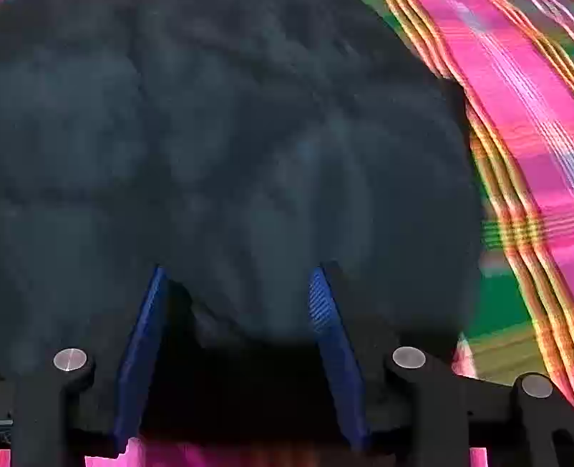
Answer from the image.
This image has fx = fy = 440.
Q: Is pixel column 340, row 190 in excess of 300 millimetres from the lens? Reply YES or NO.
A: NO.
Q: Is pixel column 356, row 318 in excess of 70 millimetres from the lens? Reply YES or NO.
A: YES.
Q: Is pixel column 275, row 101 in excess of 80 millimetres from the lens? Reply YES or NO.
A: YES.
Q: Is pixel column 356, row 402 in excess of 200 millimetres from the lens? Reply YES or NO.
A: NO.
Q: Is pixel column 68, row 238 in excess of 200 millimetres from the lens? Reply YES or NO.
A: NO.
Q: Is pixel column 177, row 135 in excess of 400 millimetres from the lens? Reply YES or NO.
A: NO.
